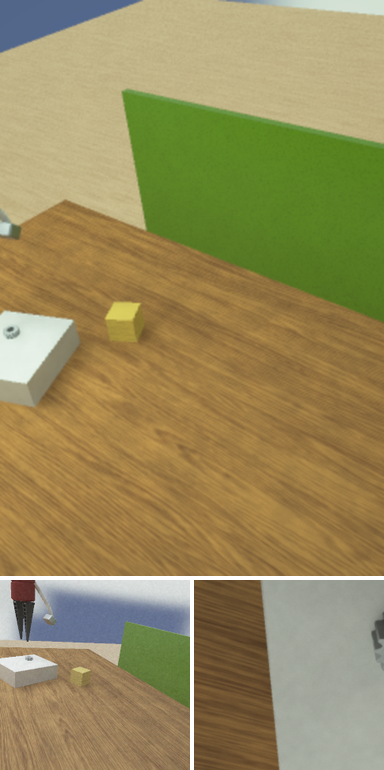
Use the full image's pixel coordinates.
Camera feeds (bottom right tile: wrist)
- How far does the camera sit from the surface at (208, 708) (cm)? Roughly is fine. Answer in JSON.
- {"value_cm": 27}
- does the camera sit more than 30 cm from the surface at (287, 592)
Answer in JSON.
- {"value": false}
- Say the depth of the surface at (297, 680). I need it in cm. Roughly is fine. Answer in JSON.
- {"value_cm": 18}
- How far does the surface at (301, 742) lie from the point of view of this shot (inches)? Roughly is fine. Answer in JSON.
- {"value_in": 8}
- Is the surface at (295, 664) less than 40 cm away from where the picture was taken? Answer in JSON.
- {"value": true}
